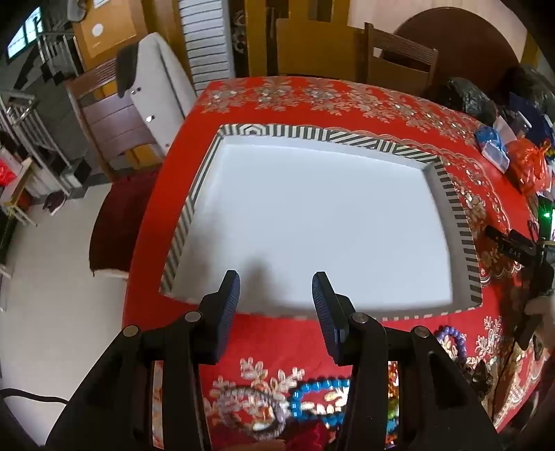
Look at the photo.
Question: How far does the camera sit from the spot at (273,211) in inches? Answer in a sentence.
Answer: It's roughly 9.3 inches from the lens.

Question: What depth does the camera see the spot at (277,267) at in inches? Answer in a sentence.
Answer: It's about 8.0 inches away.

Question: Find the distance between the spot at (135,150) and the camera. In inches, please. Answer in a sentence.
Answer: That's 39.9 inches.

